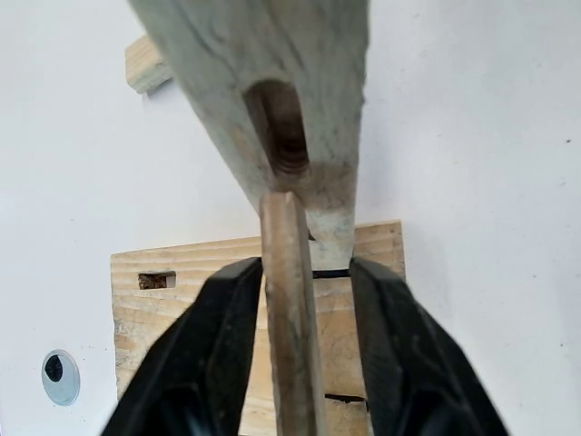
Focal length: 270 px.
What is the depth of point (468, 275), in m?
0.169
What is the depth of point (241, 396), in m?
0.071
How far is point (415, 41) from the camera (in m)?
0.183
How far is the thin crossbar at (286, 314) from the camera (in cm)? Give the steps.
Actual size ≈ 1.4 cm
Opposite edges: (268, 316), (315, 312)
Apparent size = √((315 - 268)² + (316 - 312)²) = 47 px
Distance from the camera = focal length × actual size / apparent size = 270 × 1.4 / 47 = 8.0 cm
